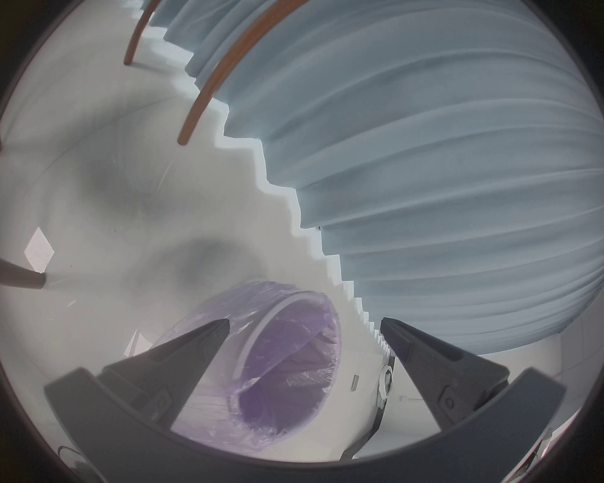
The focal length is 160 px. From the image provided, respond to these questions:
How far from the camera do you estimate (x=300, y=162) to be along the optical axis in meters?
0.408

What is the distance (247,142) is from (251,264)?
0.388 meters

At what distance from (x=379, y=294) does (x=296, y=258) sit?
530 millimetres

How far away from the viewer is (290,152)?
42.1 cm

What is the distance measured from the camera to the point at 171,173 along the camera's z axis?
0.936 ft

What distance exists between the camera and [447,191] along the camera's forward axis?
12.43 inches

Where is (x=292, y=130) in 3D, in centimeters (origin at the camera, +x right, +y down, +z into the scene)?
(-3.1, -31.6, 40.7)

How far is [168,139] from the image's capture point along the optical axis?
27.5 cm

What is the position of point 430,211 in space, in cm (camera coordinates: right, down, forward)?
(41.5, -9.9, 44.2)

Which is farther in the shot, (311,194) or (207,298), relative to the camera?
(311,194)

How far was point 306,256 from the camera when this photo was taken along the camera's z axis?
2.173 feet

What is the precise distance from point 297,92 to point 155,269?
496 millimetres

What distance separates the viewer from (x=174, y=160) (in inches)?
11.41

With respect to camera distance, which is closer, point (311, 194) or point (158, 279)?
point (158, 279)

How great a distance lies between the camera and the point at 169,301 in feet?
0.832

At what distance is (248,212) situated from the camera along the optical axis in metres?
0.457

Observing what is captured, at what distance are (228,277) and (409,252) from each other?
666mm

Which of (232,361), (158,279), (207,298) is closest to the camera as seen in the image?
(232,361)

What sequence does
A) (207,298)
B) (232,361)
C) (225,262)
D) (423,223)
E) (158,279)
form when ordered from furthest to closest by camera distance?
(423,223) → (225,262) → (207,298) → (158,279) → (232,361)

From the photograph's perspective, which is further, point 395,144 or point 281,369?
point 395,144

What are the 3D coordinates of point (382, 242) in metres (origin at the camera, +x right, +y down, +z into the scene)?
(0.278, 0.001, 0.534)

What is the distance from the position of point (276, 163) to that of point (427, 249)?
64.8cm

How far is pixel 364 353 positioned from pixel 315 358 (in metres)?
1.065
